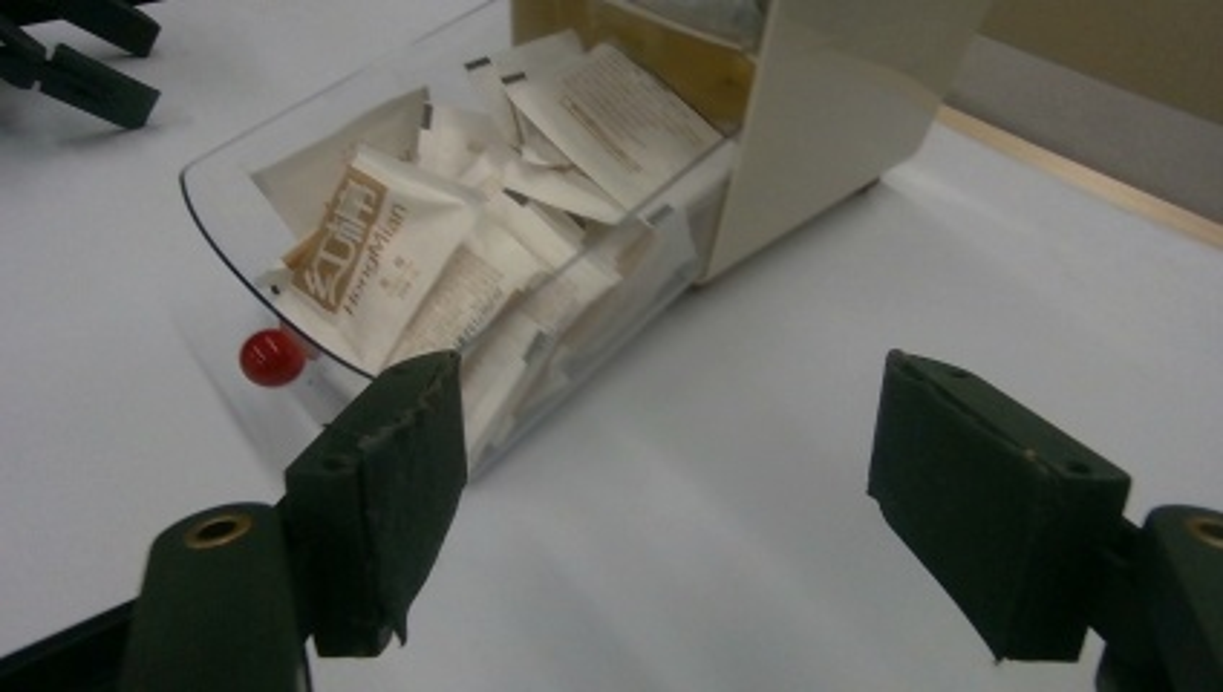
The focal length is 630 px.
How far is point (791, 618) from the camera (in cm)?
17.6
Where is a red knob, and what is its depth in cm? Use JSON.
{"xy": [269, 356], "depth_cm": 17.8}
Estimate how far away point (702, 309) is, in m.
0.25
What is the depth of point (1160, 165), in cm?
167.6
